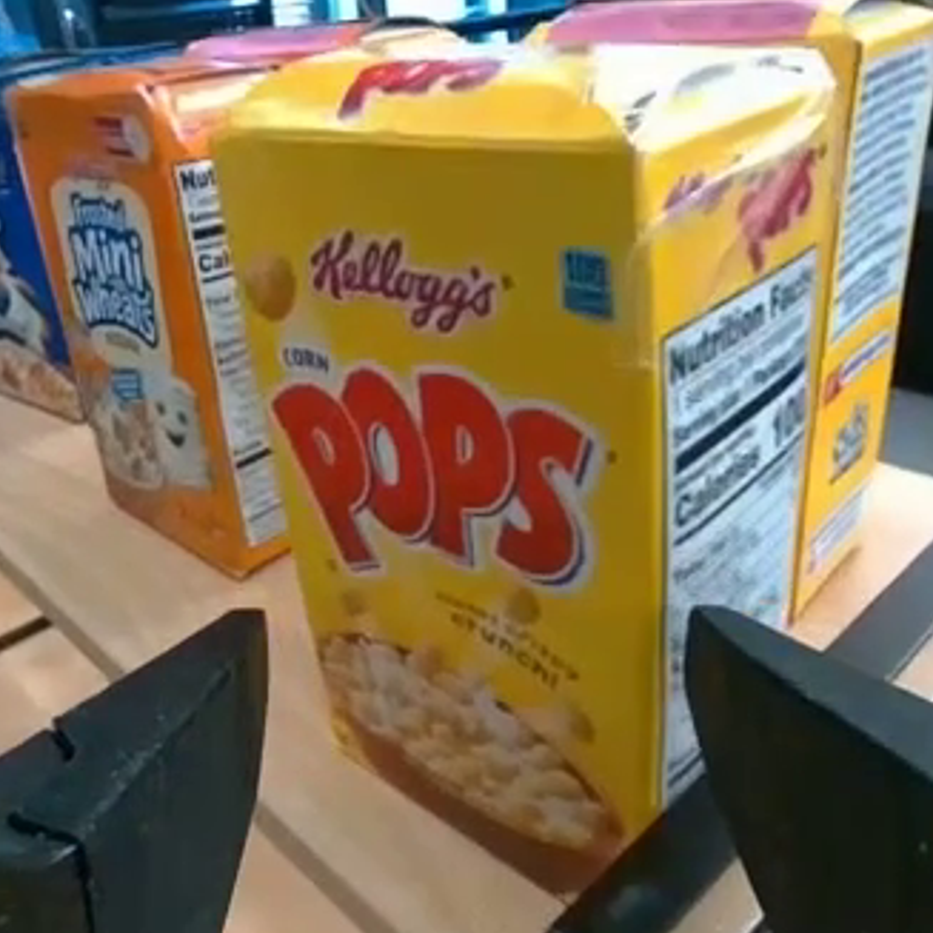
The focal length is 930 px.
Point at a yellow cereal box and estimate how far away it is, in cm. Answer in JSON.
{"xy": [532, 226], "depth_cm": 10.1}
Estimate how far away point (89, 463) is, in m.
0.318
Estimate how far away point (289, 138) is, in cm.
12.0
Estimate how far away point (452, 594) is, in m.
0.137
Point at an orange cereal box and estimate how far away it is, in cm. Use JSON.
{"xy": [112, 126], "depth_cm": 20.2}
